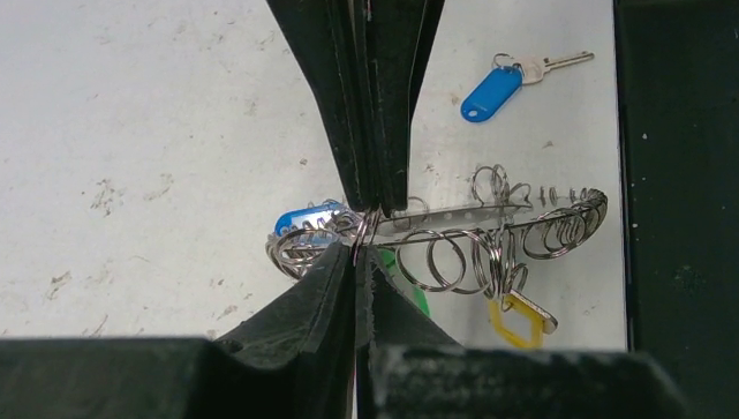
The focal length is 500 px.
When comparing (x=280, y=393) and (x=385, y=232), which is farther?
(x=385, y=232)

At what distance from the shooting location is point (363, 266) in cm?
12.4

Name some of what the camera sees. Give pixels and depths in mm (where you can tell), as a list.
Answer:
- yellow tag [521, 318]
- loose blue-tagged key [494, 91]: 318 mm
- table [118, 87]: 443 mm

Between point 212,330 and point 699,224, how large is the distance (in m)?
0.265

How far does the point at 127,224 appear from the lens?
352 mm

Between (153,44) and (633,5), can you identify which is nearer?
(633,5)

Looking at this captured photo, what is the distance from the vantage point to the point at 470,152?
0.997 feet

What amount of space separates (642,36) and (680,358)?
203mm

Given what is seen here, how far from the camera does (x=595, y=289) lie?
24.4 cm

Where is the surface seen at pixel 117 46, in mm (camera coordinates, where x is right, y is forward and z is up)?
(-246, 480, 158)

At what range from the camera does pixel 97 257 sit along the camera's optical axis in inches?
13.50

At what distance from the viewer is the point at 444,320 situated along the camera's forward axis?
25.6cm

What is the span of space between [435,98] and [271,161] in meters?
0.120

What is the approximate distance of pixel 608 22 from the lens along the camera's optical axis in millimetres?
328

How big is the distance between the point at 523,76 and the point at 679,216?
12.7 centimetres

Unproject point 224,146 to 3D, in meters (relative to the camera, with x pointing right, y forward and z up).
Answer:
(-0.107, 0.366, 0.047)

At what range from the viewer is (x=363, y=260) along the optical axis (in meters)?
0.128

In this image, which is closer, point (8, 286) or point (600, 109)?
point (600, 109)
